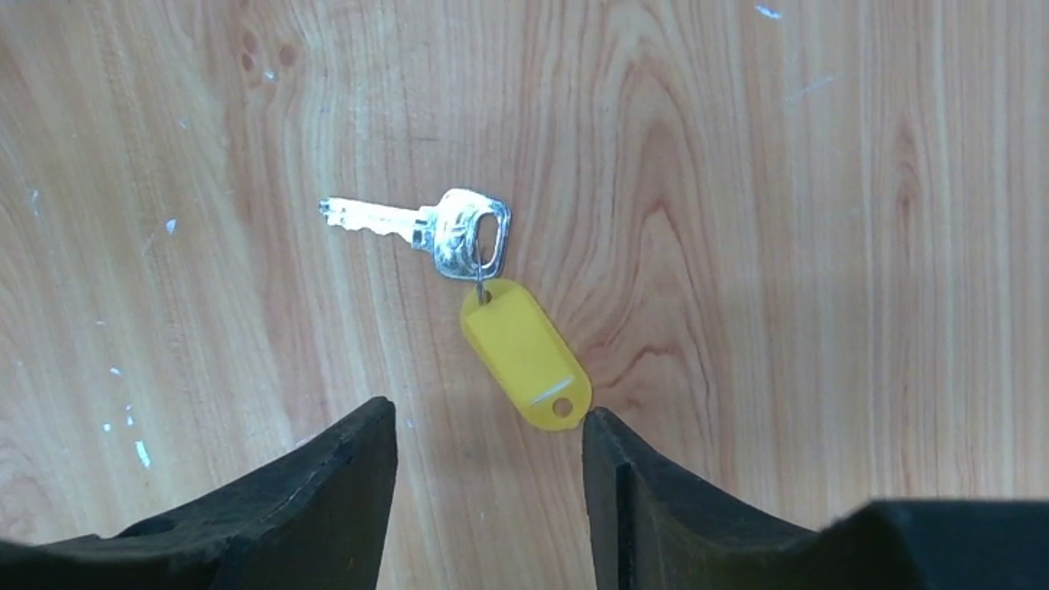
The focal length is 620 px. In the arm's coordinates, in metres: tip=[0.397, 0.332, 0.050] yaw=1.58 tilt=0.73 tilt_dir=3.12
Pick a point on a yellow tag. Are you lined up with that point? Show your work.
Yellow tag: pixel (511, 335)
Spot straight below the gripper: (489, 387)
Error right in the image ≈ 0.006 m
Error up in the image ≈ 0.016 m
Image right, in the arm's axes = (cos(yaw), sin(yaw)) = (cos(1.58), sin(1.58)) = (-0.009, 1.000)
Image up, in the arm's axes = (-sin(yaw), cos(yaw)) = (-1.000, -0.009)
Move = error right × image right + error up × image up = 0.006 × (-0.009, 1.000) + 0.016 × (-1.000, -0.009) = (-0.016, 0.006) m
Target = tip + move = (0.397, 0.332) + (-0.016, 0.006) = (0.381, 0.338) m
Distance to move = √((-0.016)² + 0.006²) = 0.017 m
Lined up (within 0.02 m)? 0.017 < 0.02, so yes
